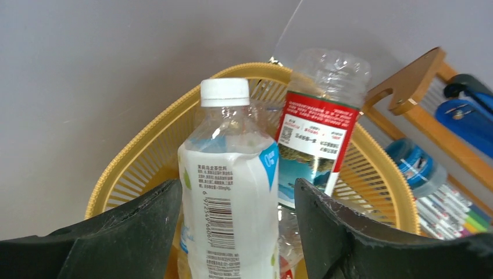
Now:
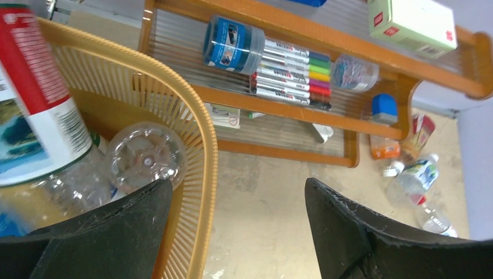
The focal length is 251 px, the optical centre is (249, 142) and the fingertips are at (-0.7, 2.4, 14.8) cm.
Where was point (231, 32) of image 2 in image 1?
[421, 159]
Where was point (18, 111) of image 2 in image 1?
[330, 167]
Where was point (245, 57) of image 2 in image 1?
[421, 183]
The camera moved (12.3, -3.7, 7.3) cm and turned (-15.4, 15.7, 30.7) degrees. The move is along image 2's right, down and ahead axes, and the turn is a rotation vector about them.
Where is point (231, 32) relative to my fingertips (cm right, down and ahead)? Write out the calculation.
Match in image 1: (421, 159)
Lens distortion: small
With the camera's turn undone = (421, 159) rotated by (15.4, -15.7, -30.7) degrees = (313, 28)
Shift in x = 313 - 231 = 82 px
Pixels from centre = 313 - 249 = 64 px
Depth = (focal length · move right - pixels from centre · move ahead) / shift = (251 · 12.3 - 64 · 7.3) / 82 = (3087.3 - 467.2) / 82 = 2620.1 / 82 = 32.0 cm
Right of the camera = (x - centre x) · depth / focal length = (231 - 249) · 32.0 / 251 = -2.3 cm
Down from the camera = (y - centre y) · depth / focal length = (32 - 142) · 32.0 / 251 = -14.0 cm
Offset = (right, down, depth) - fingertips = (-2.3, -14.0, 32.0) - (-0.7, 2.4, 14.8) = (-1.6, -16.4, 17.2) cm
Between the fingers? no
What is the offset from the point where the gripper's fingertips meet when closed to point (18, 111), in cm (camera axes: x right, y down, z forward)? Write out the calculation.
Match in image 1: (330, 167)
Lens distortion: small
With the camera's turn undone = (330, 167) rotated by (15.4, -15.7, -30.7) degrees = (246, 76)
Shift in x = 246 - 18 = 228 px
Pixels from centre = 246 - 249 = -3 px
Depth = (focal length · move right - pixels from centre · move ahead) / shift = (251 · 12.3 - (-3) · 7.3) / 228 = (3087.3 - (-21.9)) / 228 = 3109.2 / 228 = 13.6 cm
Right of the camera ≈ -12.7 cm
Down from the camera ≈ -1.7 cm
Offset = (right, down, depth) - fingertips = (-12.7, -1.7, 13.6) - (-0.7, 2.4, 14.8) = (-12.0, -4.1, -1.2) cm
Between the fingers? no
